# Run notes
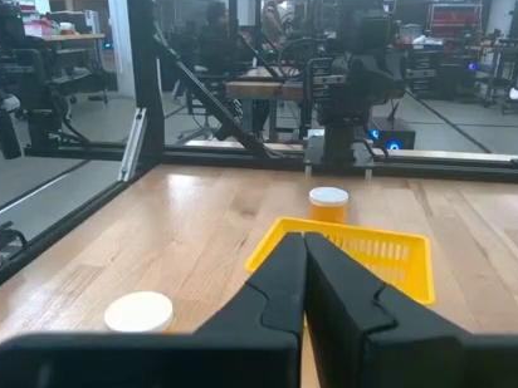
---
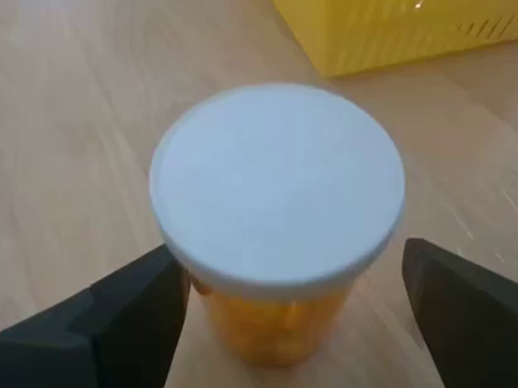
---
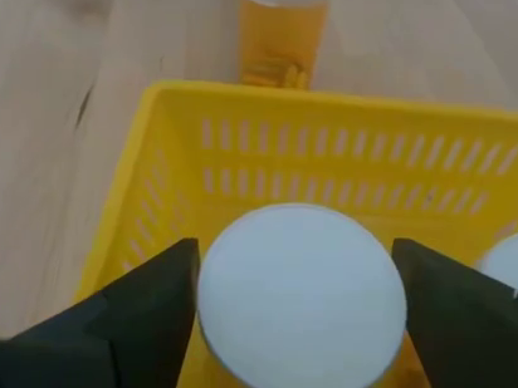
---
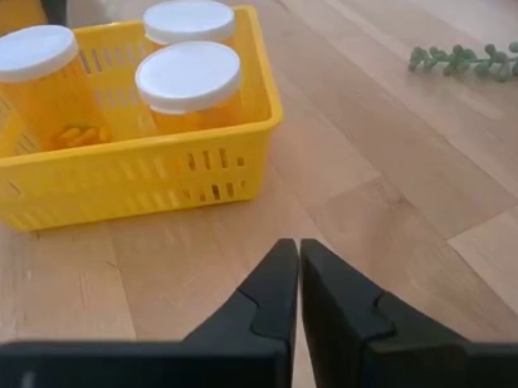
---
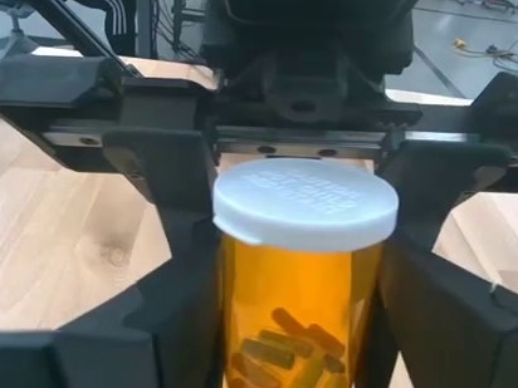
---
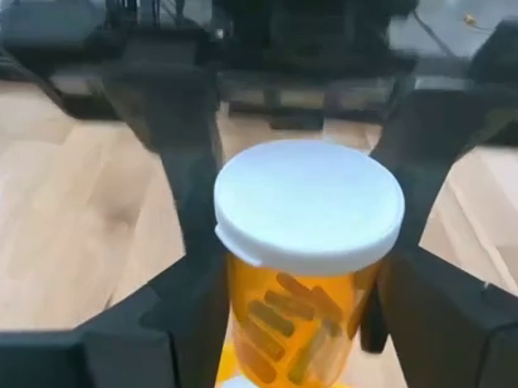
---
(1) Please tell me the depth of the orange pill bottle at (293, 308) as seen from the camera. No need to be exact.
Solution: 10 cm.
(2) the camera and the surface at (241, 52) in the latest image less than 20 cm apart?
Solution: Yes.
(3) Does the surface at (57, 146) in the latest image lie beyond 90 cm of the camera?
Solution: No.
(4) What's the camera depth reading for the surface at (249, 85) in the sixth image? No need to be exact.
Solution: 14 cm.
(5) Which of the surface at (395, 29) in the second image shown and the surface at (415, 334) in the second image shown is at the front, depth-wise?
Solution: The surface at (415, 334) in the second image shown.
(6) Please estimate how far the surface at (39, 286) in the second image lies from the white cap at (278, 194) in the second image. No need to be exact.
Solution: 10 cm.
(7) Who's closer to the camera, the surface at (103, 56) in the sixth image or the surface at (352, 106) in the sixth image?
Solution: The surface at (103, 56) in the sixth image.
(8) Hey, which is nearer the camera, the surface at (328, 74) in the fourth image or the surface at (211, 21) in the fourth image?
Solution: The surface at (211, 21) in the fourth image.
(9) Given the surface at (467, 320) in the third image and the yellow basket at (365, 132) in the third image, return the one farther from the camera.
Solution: The yellow basket at (365, 132) in the third image.
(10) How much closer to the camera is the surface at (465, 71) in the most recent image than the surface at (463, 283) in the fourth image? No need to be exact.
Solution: 5 cm.
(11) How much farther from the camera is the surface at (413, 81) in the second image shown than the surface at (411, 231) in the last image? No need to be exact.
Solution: 6 cm.
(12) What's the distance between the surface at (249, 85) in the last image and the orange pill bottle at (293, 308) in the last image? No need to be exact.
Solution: 8 cm.
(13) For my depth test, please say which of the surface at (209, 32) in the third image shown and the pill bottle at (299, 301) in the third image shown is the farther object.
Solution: The surface at (209, 32) in the third image shown.
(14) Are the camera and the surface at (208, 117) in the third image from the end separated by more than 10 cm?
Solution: Yes.
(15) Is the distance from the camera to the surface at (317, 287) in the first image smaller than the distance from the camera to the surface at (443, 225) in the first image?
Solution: Yes.
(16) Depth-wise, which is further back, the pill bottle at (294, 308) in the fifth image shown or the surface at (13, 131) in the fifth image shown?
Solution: The surface at (13, 131) in the fifth image shown.
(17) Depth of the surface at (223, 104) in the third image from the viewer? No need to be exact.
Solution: 14 cm.
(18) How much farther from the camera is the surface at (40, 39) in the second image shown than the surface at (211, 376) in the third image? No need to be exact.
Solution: 7 cm.
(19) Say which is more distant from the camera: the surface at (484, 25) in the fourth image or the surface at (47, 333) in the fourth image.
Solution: The surface at (484, 25) in the fourth image.
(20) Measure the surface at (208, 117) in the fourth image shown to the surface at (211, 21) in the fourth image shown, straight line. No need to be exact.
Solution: 6 cm.
